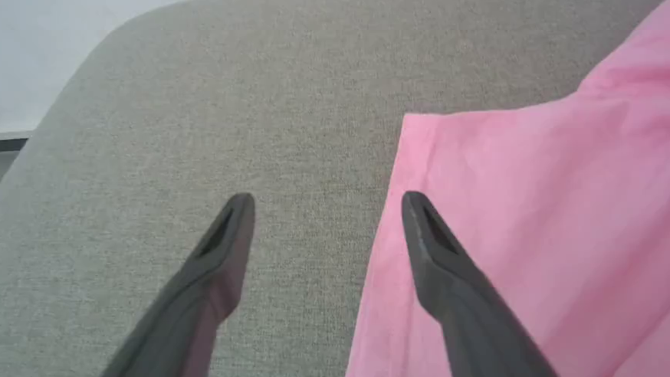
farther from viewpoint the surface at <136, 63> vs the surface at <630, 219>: The surface at <136, 63>.
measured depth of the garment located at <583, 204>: 0.176 m.
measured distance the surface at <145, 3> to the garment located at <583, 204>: 0.596 m.
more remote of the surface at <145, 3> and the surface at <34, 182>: The surface at <145, 3>.
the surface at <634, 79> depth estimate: 0.184 m.
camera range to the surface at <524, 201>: 0.181 m.
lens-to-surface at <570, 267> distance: 0.166 m.
